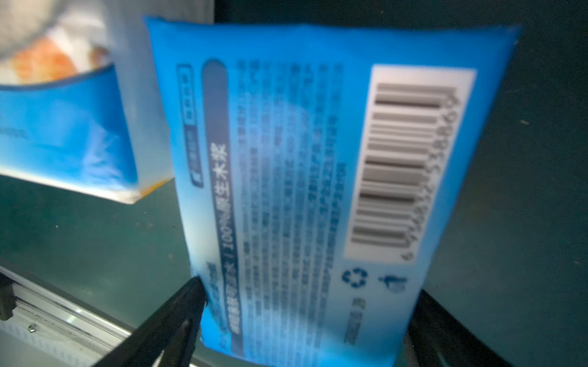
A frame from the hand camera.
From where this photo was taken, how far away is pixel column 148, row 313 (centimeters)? 21.5 cm
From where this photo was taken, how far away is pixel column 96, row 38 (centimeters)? 5.9 cm
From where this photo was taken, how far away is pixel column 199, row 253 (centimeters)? 8.0 cm
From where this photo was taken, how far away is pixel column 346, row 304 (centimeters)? 7.5 cm
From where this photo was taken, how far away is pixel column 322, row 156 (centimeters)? 5.9 cm
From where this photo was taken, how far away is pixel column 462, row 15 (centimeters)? 9.3 cm
